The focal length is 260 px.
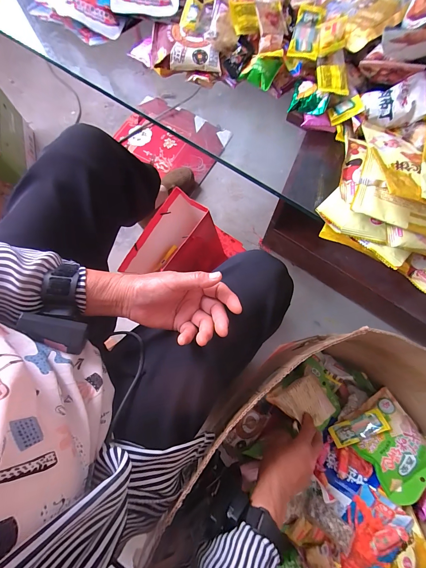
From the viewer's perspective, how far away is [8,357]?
0.21 metres

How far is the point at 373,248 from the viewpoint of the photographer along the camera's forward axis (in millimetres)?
294

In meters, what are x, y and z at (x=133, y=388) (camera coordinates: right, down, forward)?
(-0.097, 0.128, 0.320)

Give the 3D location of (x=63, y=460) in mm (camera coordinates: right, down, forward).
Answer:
(-113, 134, 200)

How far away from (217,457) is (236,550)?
200 mm

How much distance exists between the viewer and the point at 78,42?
0.42 m

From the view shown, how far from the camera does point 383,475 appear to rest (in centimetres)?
45.1

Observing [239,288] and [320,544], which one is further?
[320,544]

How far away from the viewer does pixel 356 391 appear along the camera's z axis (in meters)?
0.54

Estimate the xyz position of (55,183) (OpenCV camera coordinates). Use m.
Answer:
(-0.218, -0.139, 0.364)

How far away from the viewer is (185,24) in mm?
378

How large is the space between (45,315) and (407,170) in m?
0.42

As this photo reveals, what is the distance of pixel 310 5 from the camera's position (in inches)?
14.40

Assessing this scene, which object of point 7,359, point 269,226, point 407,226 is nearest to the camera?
point 7,359

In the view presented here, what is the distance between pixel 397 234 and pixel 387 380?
34.5 cm

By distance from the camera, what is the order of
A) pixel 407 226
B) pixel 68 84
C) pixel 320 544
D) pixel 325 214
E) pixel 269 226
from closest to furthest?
pixel 407 226
pixel 325 214
pixel 320 544
pixel 269 226
pixel 68 84

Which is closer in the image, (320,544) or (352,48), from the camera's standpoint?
(352,48)

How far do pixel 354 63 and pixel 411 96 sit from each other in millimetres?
97

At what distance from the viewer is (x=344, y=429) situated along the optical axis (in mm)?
489

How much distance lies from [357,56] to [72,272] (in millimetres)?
462

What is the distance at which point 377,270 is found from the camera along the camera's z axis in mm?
642

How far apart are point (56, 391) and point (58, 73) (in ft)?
4.19

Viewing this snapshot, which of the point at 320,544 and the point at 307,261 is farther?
the point at 307,261
